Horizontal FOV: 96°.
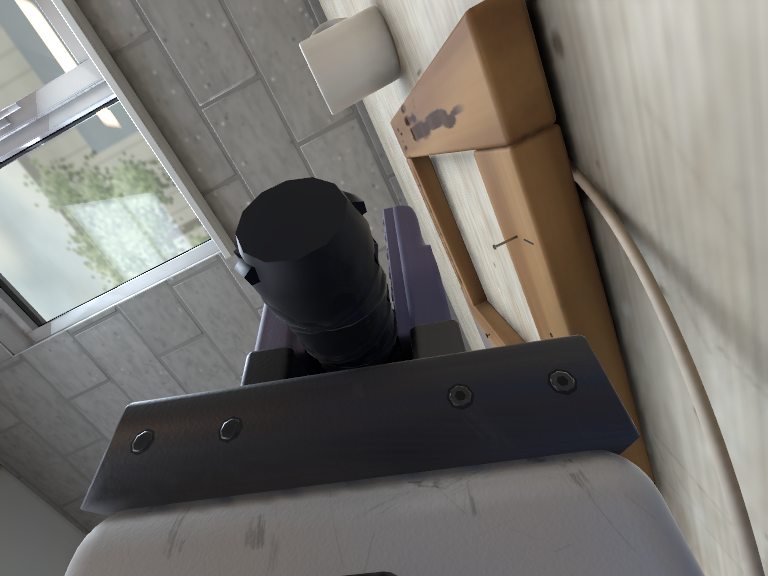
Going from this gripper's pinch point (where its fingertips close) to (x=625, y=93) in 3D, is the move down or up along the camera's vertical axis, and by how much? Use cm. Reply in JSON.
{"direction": "up", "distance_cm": 5.3}

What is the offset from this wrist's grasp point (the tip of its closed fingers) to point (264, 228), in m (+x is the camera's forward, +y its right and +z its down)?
(-0.078, -0.010, 0.004)

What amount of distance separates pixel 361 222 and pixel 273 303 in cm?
2.0

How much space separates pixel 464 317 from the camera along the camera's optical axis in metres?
1.065

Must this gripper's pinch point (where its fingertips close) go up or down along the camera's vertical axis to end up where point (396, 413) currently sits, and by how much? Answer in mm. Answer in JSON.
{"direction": "down", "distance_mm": 35}

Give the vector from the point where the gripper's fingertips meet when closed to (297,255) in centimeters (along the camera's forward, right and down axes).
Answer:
(-8.2, -0.4, 0.8)

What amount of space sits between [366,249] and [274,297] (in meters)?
0.016

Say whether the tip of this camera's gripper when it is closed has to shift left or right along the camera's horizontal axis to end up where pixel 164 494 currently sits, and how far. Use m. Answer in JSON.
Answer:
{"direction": "left", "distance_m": 0.029}

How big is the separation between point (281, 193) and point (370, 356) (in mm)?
39

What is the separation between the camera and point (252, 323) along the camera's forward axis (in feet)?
4.493

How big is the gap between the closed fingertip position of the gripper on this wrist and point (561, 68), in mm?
112

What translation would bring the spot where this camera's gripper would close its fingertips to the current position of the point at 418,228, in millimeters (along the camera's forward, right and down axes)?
(-24, 19, -6)

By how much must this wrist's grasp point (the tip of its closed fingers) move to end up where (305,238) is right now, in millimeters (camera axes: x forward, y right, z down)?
(-80, -3, 5)

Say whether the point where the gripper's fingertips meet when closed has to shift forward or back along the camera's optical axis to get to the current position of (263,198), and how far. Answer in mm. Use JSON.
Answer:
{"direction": "back", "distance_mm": 74}

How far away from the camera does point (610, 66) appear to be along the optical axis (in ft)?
0.382

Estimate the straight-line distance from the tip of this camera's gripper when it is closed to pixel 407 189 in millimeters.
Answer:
892

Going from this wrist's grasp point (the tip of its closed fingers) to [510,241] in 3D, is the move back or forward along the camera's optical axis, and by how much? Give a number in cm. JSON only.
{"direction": "forward", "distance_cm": 7.9}

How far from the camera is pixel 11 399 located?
1412mm

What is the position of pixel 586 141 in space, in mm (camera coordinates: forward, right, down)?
(146, 86, -62)

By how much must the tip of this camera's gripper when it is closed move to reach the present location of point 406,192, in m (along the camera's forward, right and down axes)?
(0.919, 0.077, -0.278)
